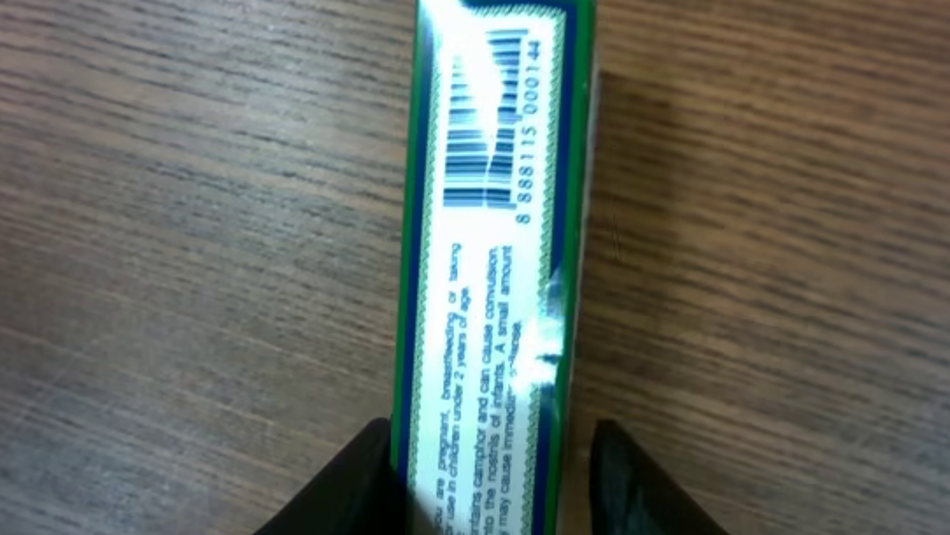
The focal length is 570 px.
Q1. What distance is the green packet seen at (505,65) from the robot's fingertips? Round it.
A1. 6 centimeters

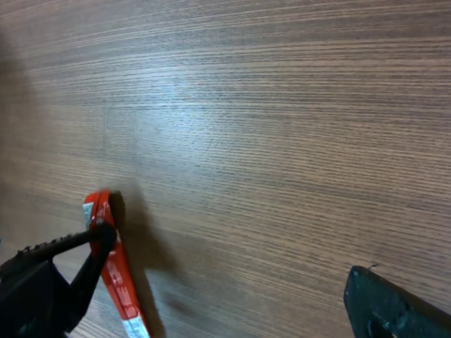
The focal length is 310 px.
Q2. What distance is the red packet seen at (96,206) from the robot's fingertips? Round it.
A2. 21 centimeters

